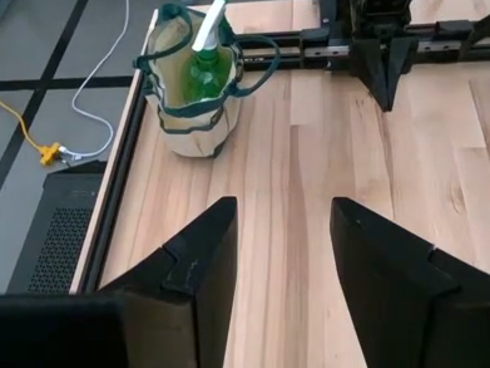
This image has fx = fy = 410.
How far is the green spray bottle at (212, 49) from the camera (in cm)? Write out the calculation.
Actual span ≈ 5.6 cm
Edges: (195, 42), (231, 58)
Span in pixels = √((231 - 195)² + (58 - 42)²) = 39 px
Distance from the camera = focal length · actual span / span in pixels = 410 · 5.6 / 39 = 58.9 cm
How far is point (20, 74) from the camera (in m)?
2.080
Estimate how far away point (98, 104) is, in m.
1.888
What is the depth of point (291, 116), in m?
0.645
